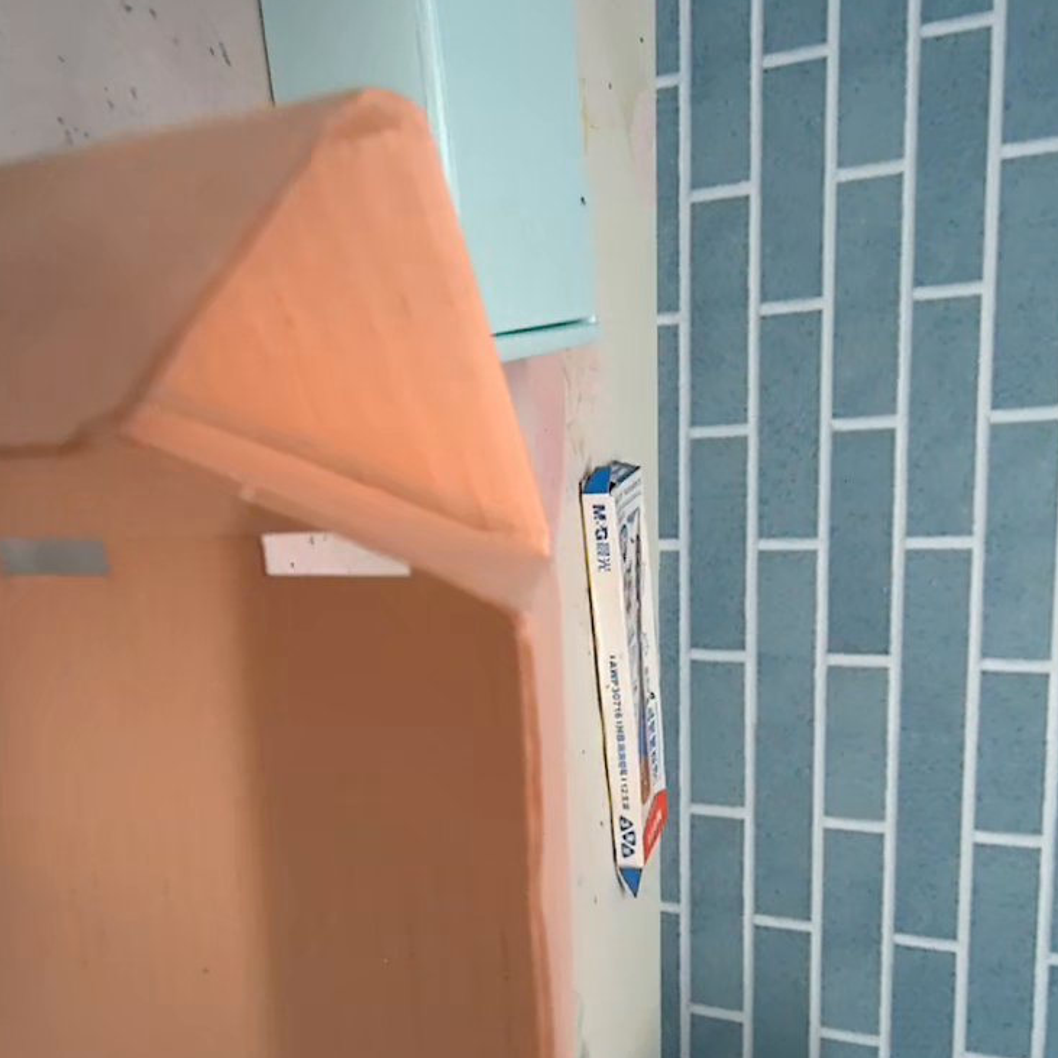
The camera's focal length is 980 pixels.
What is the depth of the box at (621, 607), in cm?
46.2
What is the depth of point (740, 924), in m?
0.622
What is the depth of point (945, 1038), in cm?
58.4
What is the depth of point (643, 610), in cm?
49.5
